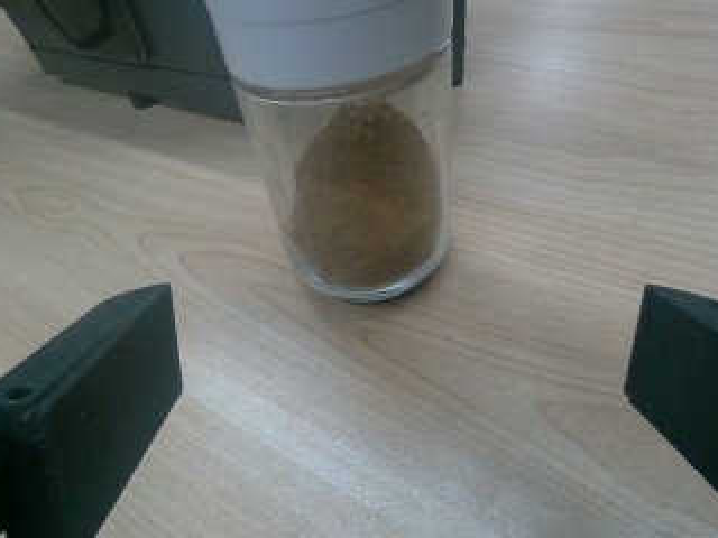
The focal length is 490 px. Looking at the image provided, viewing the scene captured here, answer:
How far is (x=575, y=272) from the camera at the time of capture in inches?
6.28

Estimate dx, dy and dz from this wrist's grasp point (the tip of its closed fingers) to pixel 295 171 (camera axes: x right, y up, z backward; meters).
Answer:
(-0.025, 0.031, -0.011)

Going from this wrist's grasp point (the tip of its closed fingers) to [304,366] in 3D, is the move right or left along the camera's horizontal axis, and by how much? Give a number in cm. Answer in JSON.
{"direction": "left", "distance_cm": 2.5}

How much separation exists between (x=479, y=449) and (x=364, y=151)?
79mm

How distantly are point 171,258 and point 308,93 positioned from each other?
114mm

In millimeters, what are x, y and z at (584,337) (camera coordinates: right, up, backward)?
(66, -20, -142)

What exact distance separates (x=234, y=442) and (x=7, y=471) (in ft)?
0.262

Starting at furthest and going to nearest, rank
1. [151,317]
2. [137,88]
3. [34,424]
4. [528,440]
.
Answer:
[137,88]
[528,440]
[151,317]
[34,424]

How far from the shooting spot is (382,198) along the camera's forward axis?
0.421 ft

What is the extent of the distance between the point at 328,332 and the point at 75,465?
0.320ft

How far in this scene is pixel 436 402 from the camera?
134 mm

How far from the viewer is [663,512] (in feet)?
0.352

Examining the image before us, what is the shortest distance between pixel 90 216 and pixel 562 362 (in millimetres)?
205

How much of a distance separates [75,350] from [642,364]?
0.094 m

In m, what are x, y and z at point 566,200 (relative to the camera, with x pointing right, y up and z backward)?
(0.079, 0.026, -0.186)

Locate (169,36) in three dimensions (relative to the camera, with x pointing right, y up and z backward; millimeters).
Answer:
(-95, 116, -243)

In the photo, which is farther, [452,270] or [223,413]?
[452,270]

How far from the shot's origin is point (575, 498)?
11.2 centimetres

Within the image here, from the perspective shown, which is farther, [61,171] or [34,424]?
[61,171]

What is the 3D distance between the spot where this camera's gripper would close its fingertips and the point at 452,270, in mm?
61

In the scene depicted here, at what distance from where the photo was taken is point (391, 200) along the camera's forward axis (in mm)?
130

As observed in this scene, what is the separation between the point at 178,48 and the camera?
9.61 inches

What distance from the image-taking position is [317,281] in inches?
6.16

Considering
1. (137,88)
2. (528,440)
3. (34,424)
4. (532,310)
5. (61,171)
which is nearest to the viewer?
(34,424)

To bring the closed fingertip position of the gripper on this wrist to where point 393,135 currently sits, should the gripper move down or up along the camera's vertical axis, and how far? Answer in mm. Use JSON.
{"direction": "up", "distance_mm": 38}

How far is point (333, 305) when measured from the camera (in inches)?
6.47
